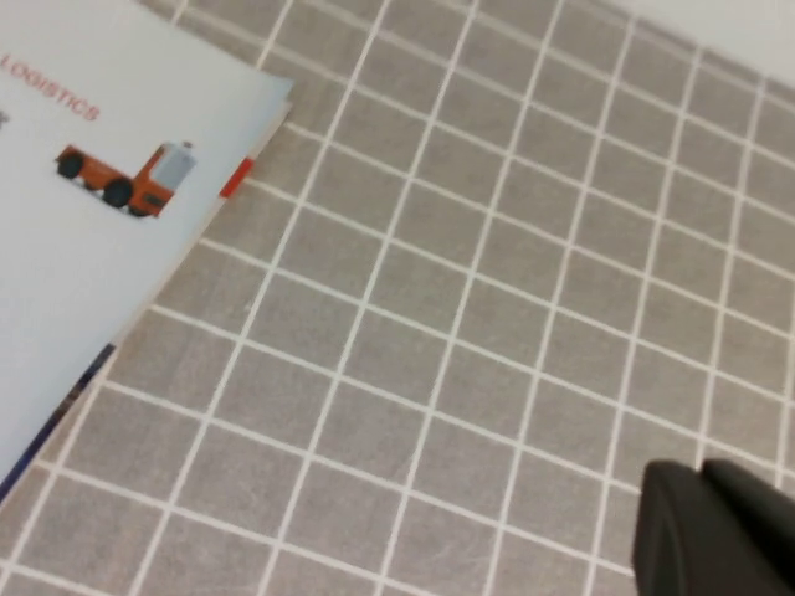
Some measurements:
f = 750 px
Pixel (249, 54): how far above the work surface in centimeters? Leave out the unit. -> 0.0
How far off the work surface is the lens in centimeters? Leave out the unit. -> 33.5
